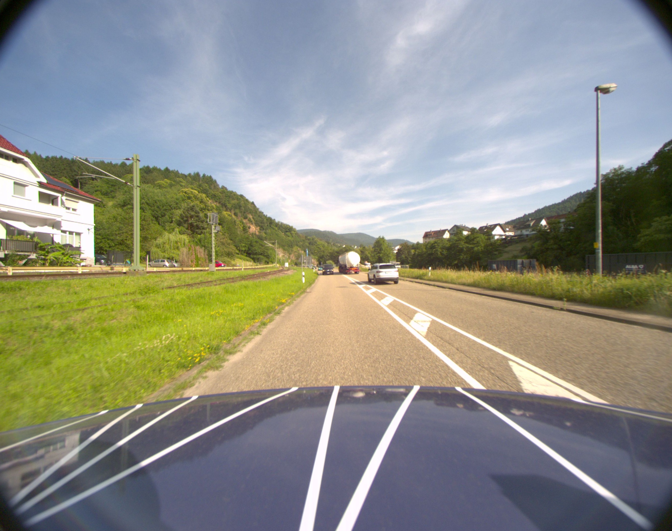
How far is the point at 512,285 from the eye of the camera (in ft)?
35.5

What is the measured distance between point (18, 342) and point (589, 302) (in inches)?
544

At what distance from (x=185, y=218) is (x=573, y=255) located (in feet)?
367

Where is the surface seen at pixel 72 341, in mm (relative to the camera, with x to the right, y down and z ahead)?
(-5049, 1406, 4501)

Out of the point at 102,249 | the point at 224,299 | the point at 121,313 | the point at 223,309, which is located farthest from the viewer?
the point at 102,249

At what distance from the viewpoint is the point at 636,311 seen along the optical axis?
617 centimetres

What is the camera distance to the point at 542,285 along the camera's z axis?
954 centimetres

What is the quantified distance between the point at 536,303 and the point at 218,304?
1147cm

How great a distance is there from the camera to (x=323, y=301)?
37.9 feet

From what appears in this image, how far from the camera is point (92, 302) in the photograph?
7.82m

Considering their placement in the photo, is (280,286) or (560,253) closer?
(280,286)

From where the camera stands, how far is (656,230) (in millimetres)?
51918

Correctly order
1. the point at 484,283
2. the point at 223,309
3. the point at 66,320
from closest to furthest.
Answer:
the point at 66,320 → the point at 223,309 → the point at 484,283

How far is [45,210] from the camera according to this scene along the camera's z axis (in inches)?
914

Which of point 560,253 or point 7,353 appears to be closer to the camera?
point 7,353

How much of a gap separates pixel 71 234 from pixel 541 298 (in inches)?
1675

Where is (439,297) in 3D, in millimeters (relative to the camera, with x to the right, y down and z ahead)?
(4756, 1375, 11045)

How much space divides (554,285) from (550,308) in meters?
2.38

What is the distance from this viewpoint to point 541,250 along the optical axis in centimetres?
7776

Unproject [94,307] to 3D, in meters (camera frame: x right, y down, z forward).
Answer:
(-7.27, 1.18, 7.06)

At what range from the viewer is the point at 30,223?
22.9 metres

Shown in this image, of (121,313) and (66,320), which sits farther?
(121,313)

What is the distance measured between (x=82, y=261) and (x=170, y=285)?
2490 centimetres
